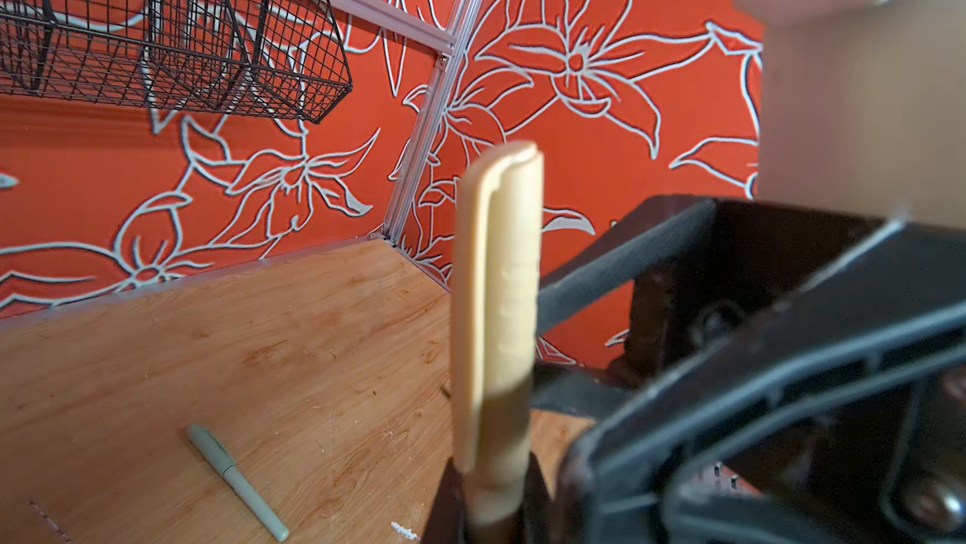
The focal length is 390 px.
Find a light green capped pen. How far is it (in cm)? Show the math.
Position in the image: (237, 481)
Opposite edges: (191, 426), (287, 536)
Span in pixels = sqrt((287 - 191)^2 + (536 - 426)^2) = 146 px
True span: about 13.9 cm
Distance from the camera = focal length * true span / span in pixels = 390 * 13.9 / 146 = 37.1 cm
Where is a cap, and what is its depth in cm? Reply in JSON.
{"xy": [499, 279], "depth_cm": 6.3}
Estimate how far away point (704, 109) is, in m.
0.59
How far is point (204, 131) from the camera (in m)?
0.48
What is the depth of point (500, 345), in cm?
6.5
